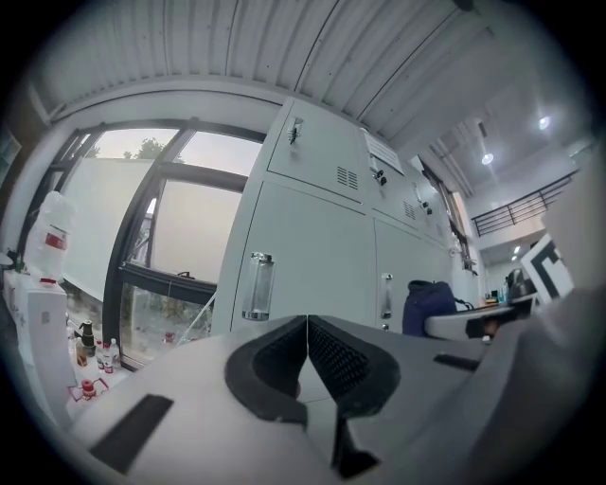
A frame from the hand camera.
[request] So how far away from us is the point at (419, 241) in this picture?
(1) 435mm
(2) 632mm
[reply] (1)
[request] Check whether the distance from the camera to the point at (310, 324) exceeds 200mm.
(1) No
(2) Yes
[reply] (1)
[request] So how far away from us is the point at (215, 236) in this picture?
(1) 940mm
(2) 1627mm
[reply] (1)
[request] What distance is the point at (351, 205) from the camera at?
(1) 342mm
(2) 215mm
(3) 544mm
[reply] (1)
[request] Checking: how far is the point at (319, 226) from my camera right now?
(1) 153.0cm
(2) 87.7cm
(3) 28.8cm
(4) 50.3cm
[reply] (3)
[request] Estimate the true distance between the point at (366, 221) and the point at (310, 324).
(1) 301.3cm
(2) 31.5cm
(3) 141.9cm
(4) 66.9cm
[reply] (2)
